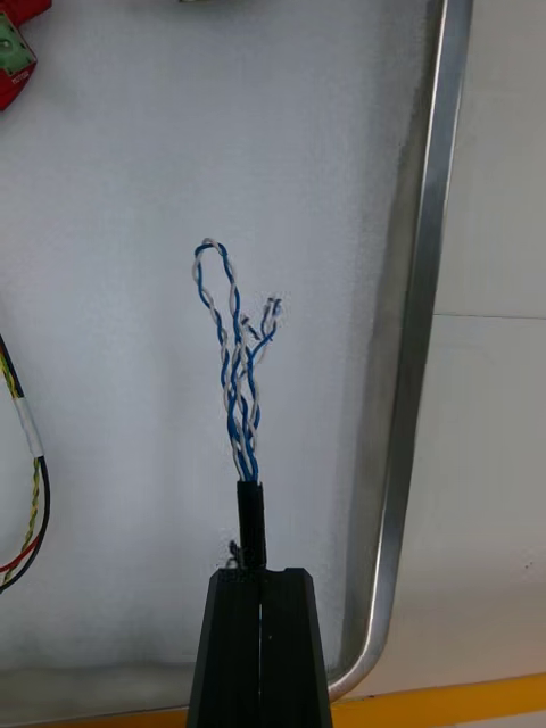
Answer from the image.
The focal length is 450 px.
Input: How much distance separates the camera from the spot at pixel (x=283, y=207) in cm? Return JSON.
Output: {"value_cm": 17.9}
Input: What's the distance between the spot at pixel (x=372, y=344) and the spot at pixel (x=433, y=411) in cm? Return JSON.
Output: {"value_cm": 4.9}
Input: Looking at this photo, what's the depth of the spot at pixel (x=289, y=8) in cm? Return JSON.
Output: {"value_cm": 16.4}
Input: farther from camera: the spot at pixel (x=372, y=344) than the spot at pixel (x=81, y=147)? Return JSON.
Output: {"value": true}
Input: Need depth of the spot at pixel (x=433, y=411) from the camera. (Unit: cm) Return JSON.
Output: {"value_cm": 21.6}
